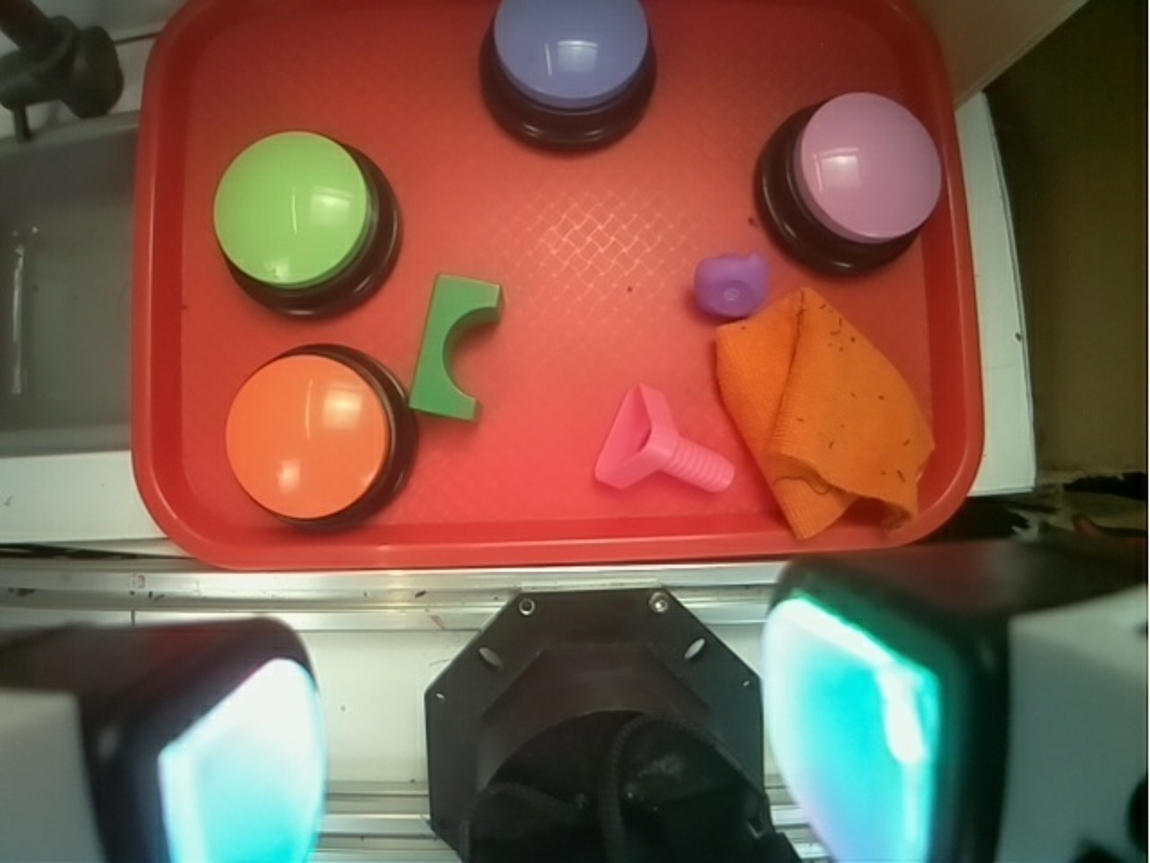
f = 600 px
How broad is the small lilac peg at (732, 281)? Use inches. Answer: approx. 1.3 inches
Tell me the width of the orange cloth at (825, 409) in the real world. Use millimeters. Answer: approx. 80 millimeters
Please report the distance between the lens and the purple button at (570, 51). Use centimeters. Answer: approx. 25.8 centimeters
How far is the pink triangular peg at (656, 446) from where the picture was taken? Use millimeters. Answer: approx. 243 millimeters
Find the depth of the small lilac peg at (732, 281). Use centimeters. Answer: approx. 25.8 centimeters
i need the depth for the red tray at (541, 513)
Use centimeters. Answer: approx. 28.4 centimeters
